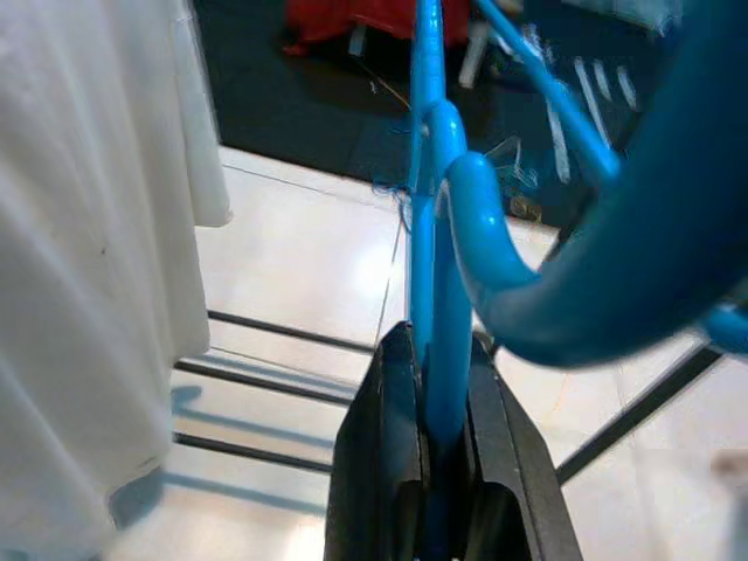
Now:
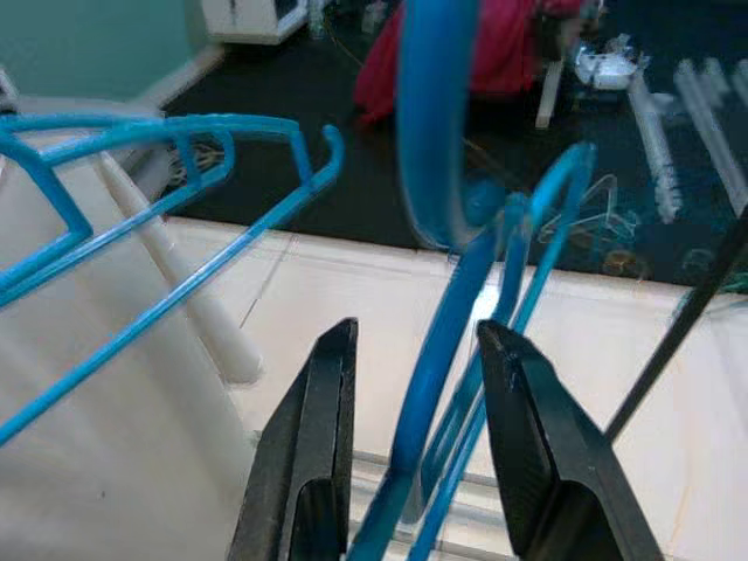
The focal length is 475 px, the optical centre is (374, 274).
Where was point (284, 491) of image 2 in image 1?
on the gripper
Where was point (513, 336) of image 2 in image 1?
on the gripper
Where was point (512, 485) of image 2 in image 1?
on the gripper
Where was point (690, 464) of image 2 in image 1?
hidden
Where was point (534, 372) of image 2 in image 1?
on the gripper
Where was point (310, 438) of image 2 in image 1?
on the gripper
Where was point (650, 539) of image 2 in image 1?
on the gripper
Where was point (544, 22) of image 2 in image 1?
out of view
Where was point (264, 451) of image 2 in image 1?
on the gripper
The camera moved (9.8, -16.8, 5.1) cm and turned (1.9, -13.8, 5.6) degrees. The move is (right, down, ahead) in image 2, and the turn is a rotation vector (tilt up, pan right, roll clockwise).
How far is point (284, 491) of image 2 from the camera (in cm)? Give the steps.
Match in image 1: it moves with the camera, so can't triangulate
Depth by eye ≈ 6.6 cm
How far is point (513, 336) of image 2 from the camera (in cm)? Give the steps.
Match in image 1: it moves with the camera, so can't triangulate
Depth by eye ≈ 9.7 cm
